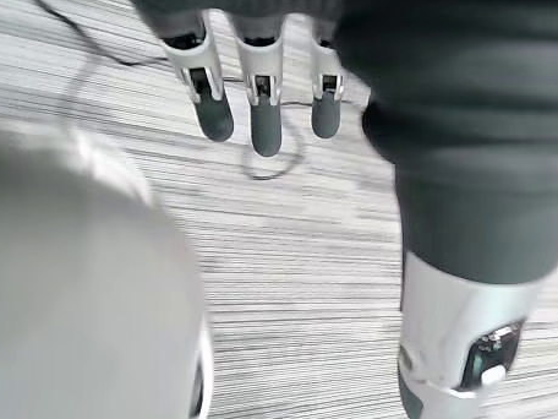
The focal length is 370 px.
Along the camera's viewing axis, pixel (275, 414) is 612 millimetres out.
Along the camera's viewing axis, pixel (310, 205) is 684 millimetres out.
Subtracting the depth of pixel (288, 3) from that of pixel (331, 279) gives 611 millimetres.
